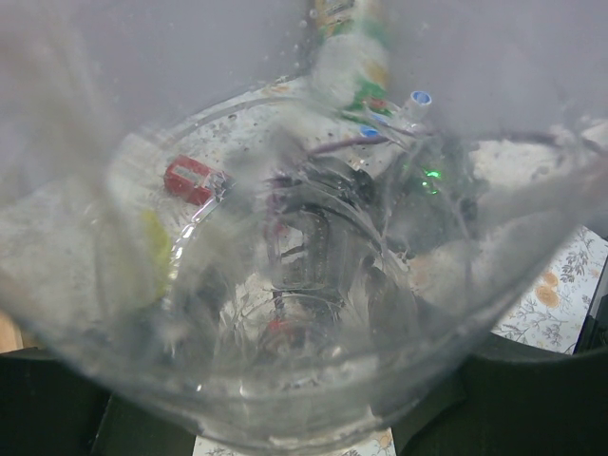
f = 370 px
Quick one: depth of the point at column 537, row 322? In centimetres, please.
Maybe 56.5 cm.

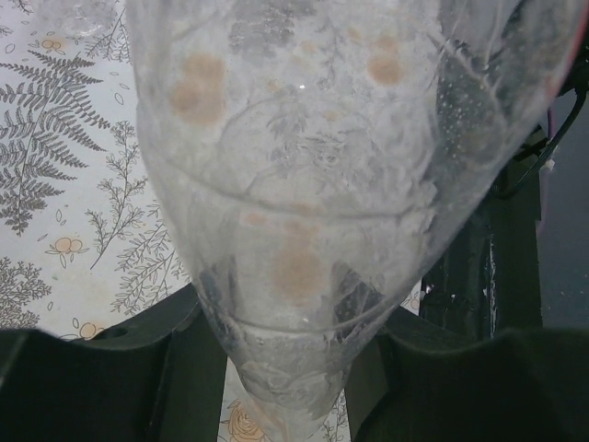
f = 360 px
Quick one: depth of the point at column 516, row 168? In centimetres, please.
Maybe 38.9 cm.

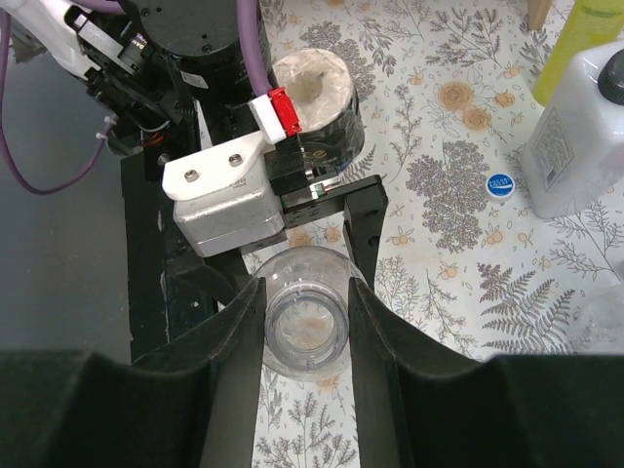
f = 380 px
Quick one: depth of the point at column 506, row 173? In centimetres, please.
Maybe 41.3 cm.

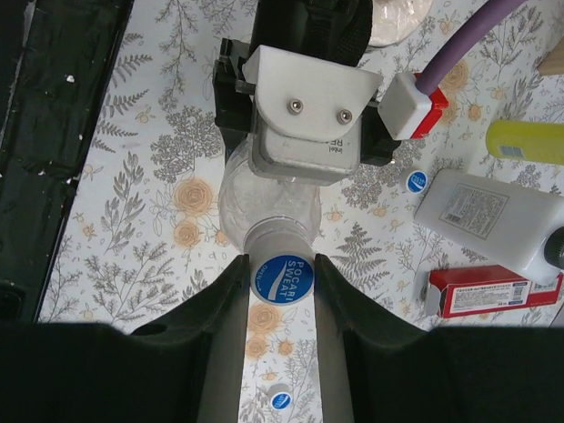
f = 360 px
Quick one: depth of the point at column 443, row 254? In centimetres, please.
Maybe 47.5 cm.

